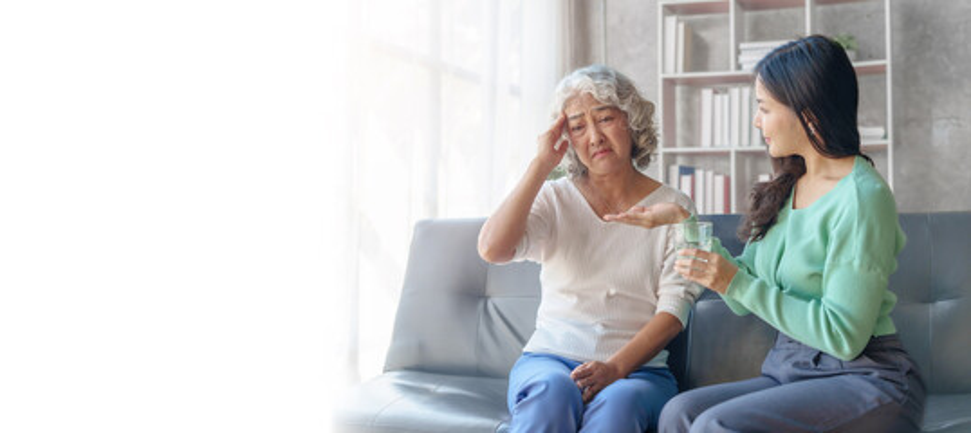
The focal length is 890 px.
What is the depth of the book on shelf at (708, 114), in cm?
459.0
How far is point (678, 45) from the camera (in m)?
4.590
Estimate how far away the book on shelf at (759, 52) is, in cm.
439.8
